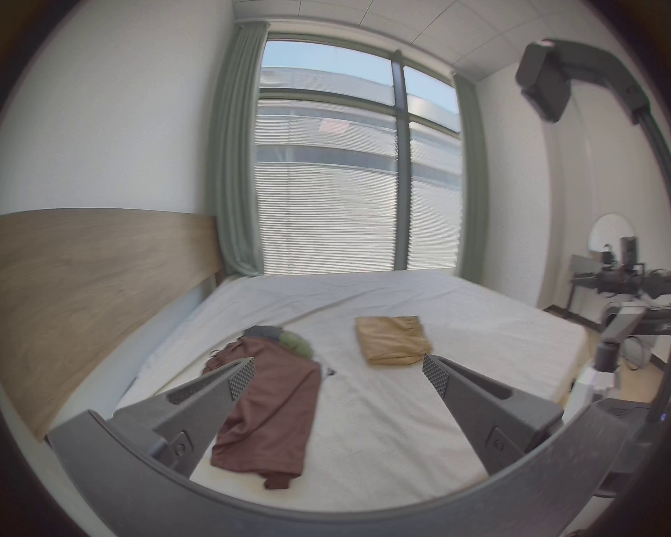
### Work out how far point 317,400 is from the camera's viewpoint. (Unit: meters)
Maybe 0.37 m.

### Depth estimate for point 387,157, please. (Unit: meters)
Maybe 1.57 m.

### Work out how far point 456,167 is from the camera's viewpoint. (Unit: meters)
The depth is 1.68 m.

